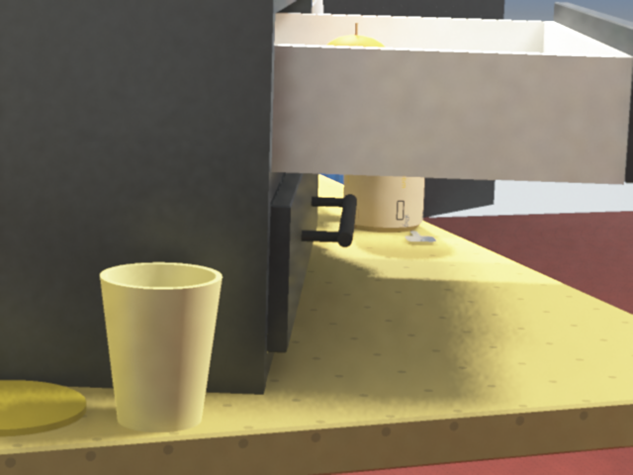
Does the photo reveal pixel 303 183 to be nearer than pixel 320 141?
No

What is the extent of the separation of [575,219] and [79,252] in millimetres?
5448

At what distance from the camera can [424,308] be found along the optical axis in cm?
112.5

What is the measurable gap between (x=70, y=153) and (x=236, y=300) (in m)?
0.127

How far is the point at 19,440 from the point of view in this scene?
80.2cm

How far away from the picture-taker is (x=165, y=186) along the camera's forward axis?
87.6cm

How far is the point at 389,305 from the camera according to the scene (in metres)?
1.131

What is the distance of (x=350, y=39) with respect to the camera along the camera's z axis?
1205 mm

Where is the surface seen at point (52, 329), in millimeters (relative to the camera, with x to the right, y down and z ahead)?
(-154, 54, 895)

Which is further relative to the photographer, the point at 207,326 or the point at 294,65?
the point at 294,65

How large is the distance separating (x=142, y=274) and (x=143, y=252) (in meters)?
0.030

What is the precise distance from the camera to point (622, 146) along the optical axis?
88.9cm

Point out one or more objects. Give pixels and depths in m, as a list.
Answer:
- key (419,239): 1.369 m

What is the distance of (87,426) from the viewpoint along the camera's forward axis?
82.9cm

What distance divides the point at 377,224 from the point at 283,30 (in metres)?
0.217

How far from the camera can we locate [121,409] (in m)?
0.829

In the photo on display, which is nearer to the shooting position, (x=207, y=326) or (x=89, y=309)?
(x=207, y=326)

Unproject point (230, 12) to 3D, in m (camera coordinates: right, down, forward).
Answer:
(-0.048, -0.126, 0.856)
